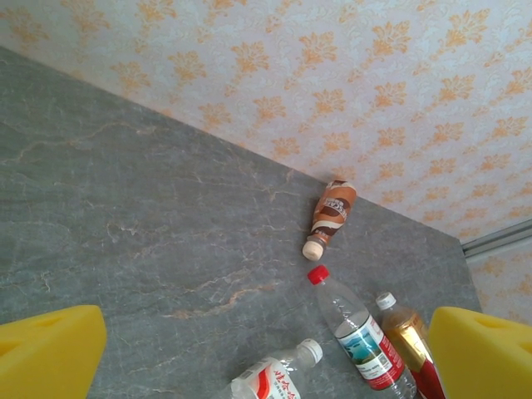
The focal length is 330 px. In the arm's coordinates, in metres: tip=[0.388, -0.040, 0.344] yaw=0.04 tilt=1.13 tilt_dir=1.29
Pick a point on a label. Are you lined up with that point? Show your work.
Label: at (368, 348)
Going straight down, the gripper lands at: (90, 386)
Offset right in the image ≈ 0.349 m
Offset up in the image ≈ 0.056 m
Image right, in the arm's axes = (cos(yaw), sin(yaw)) = (cos(0.04), sin(0.04)) = (0.999, 0.040)
Image up, in the arm's axes = (-sin(yaw), cos(yaw)) = (-0.040, 0.999)
Move = offset right · image right + offset up · image up = 0.349 · (0.999, 0.040) + 0.056 · (-0.040, 0.999) = (0.346, 0.070) m
New position = tip + move = (0.388, -0.040) + (0.346, 0.070) = (0.734, 0.030) m
Length of the move = √(0.346² + 0.070²) = 0.353 m
Lined up (within 0.02 m)? 0.353 ≥ 0.02, so no
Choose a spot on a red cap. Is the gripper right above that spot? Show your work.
Red cap: at (318, 273)
Going straight down, the gripper lands at: (90, 386)
Offset right in the image ≈ 0.277 m
Offset up in the image ≈ 0.159 m
Image right, in the arm's axes = (cos(yaw), sin(yaw)) = (cos(0.04), sin(0.04)) = (0.999, 0.040)
Image up, in the arm's axes = (-sin(yaw), cos(yaw)) = (-0.040, 0.999)
Move = offset right · image right + offset up · image up = 0.277 · (0.999, 0.040) + 0.159 · (-0.040, 0.999) = (0.270, 0.170) m
New position = tip + move = (0.388, -0.040) + (0.270, 0.170) = (0.658, 0.130) m
Length of the move = √(0.270² + 0.170²) = 0.319 m
Lined up (within 0.02 m)? 0.319 ≥ 0.02, so no
